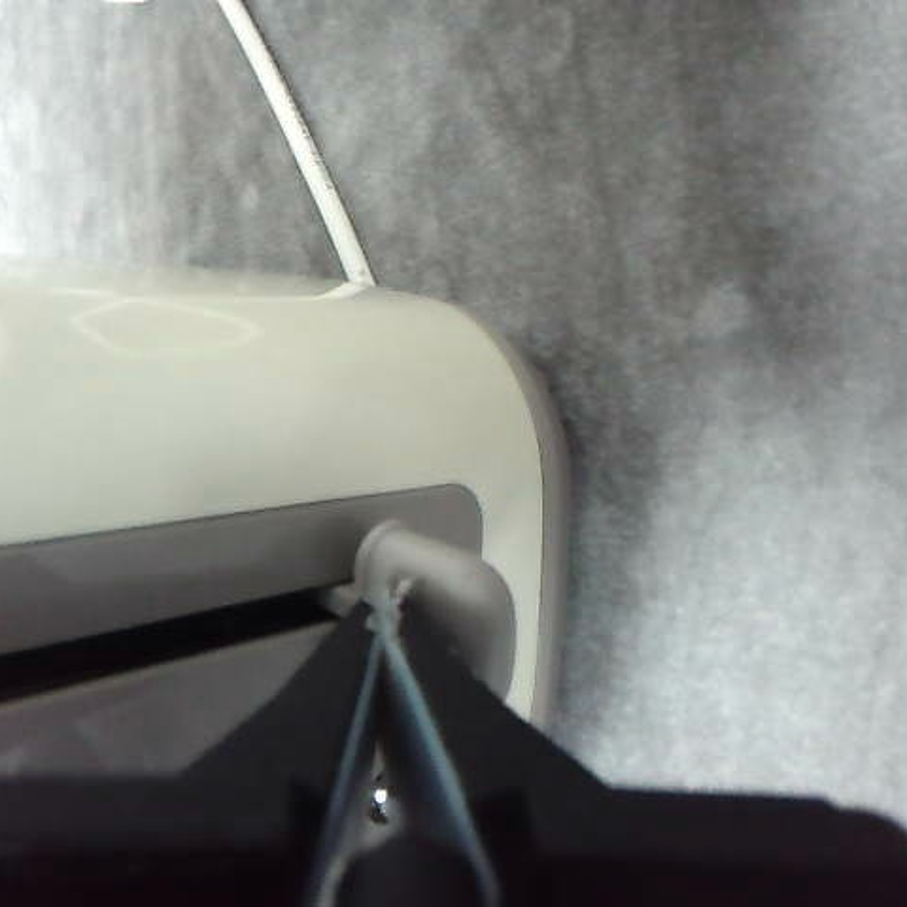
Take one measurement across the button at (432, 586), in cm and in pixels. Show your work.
Actual size ≈ 3.2 cm
Endpoints: (363, 538), (514, 644)
Size in the image = √((514 - 363)² + (644 - 538)²) = 184 px
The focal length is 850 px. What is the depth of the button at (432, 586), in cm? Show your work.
Distance from the camera = focal length × actual size / size in the image = 850 × 3.2 / 184 = 14.8 cm
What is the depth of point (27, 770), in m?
0.116
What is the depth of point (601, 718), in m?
0.198
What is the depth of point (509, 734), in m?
0.090
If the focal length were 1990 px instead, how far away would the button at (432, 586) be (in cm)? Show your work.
Distance from the camera = focal length × actual size / size in the image = 1990 × 3.2 / 184 = 34.6 cm
